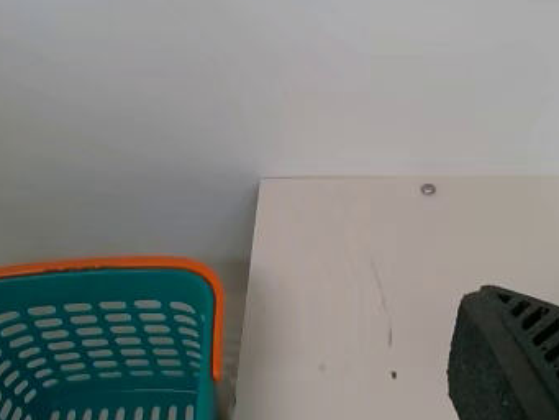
camera depth of point (489, 276) = 56.2cm
point (315, 232) observed depth = 61.0cm
point (69, 241) depth value = 75.2cm
point (190, 386) depth estimate = 68.5cm
point (53, 258) depth from viewpoint = 77.9cm
